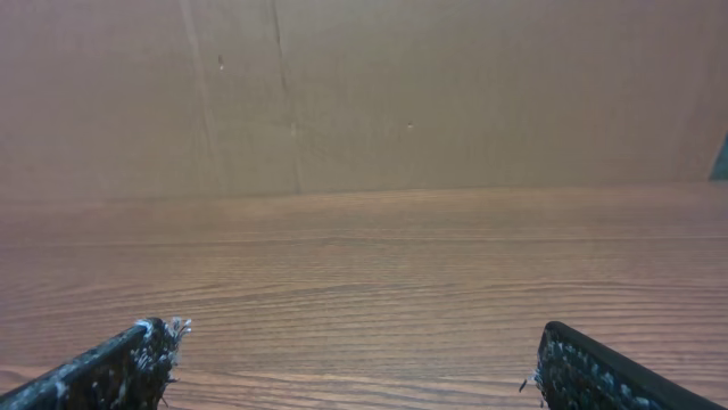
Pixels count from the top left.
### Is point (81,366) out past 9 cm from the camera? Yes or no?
no

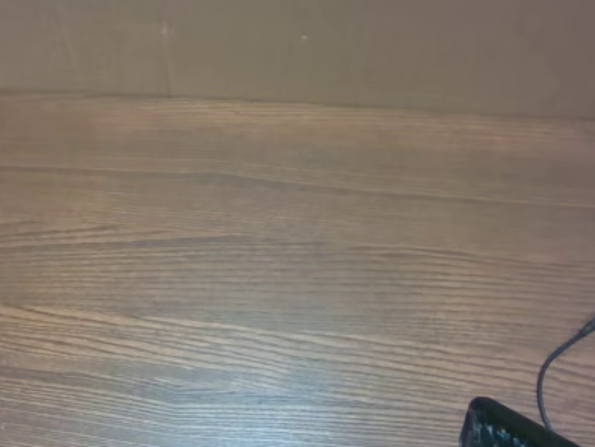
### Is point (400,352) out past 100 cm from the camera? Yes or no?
no

